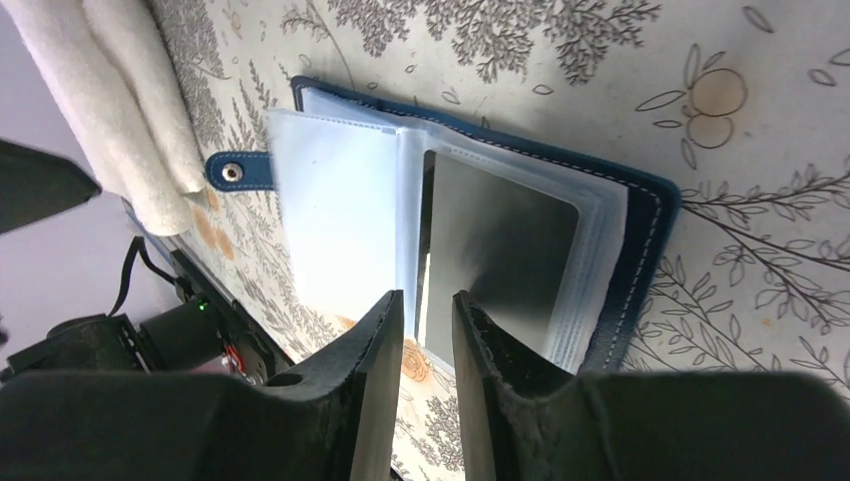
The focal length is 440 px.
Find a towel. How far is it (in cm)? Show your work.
Pixel: (92, 40)
Endpoints: (71, 127), (173, 71)
Apparent span = √((173 - 71)² + (127 - 71)²) = 116 px
Real span ≈ 7.4 cm
Distance = focal length × real span / apparent span = 440 × 7.4 / 116 = 28.1 cm
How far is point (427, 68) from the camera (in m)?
0.140
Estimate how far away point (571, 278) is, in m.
0.121
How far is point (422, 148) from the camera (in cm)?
14.0
